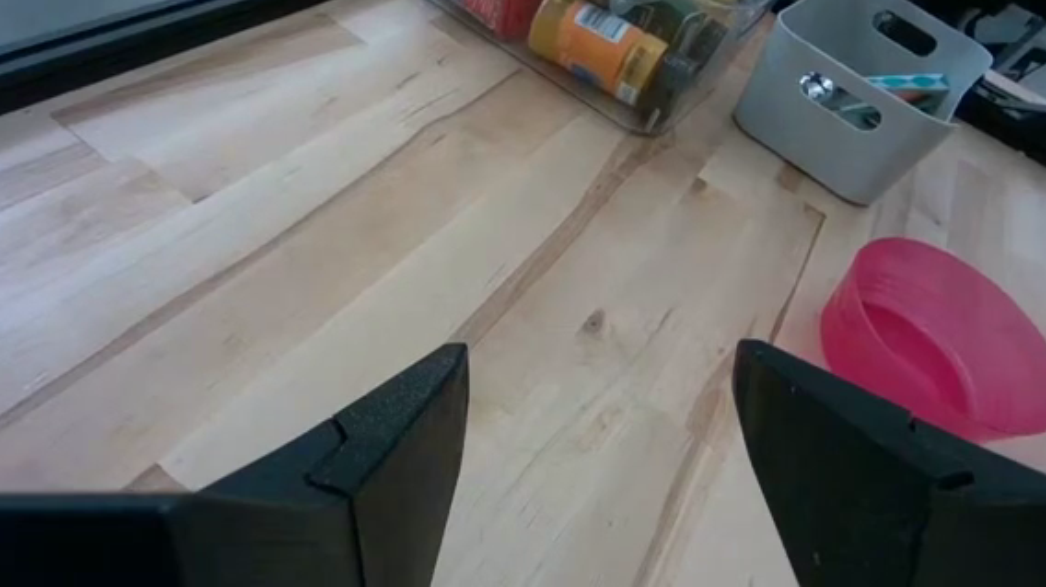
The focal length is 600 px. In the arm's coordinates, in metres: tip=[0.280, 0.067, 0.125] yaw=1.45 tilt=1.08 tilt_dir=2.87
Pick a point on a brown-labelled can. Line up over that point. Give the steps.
Brown-labelled can: pixel (579, 35)
Spot straight below the gripper: (471, 562)
Error right in the picture ≈ 0.037 m
Error up in the picture ≈ 0.313 m
Picture right, in the arm's axes = (cos(yaw), sin(yaw)) = (cos(1.45), sin(1.45)) = (0.121, 0.993)
Picture up, in the arm's axes = (-sin(yaw), cos(yaw)) = (-0.993, 0.121)
Move = error right · picture right + error up · picture up = 0.037 · (0.121, 0.993) + 0.313 · (-0.993, 0.121) = (-0.306, 0.075) m
Target = tip + move = (0.280, 0.067) + (-0.306, 0.075) = (-0.026, 0.142) m
Length of the move = √((-0.306)² + 0.075²) = 0.315 m
Lined up already (within 0.02 m)? 0.315 ≥ 0.02, so no
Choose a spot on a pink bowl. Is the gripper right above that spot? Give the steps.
Pink bowl: pixel (932, 339)
Spot straight below the gripper: (471, 562)
Error right in the picture ≈ 0.269 m
Error up in the picture ≈ 0.141 m
Picture right, in the arm's axes = (cos(yaw), sin(yaw)) = (cos(1.45), sin(1.45)) = (0.121, 0.993)
Picture up, in the arm's axes = (-sin(yaw), cos(yaw)) = (-0.993, 0.121)
Move = error right · picture right + error up · picture up = 0.269 · (0.121, 0.993) + 0.141 · (-0.993, 0.121) = (-0.107, 0.284) m
Target = tip + move = (0.280, 0.067) + (-0.107, 0.284) = (0.173, 0.351) m
Length of the move = √((-0.107)² + 0.284²) = 0.303 m
Lined up (within 0.02 m)? 0.303 ≥ 0.02, so no
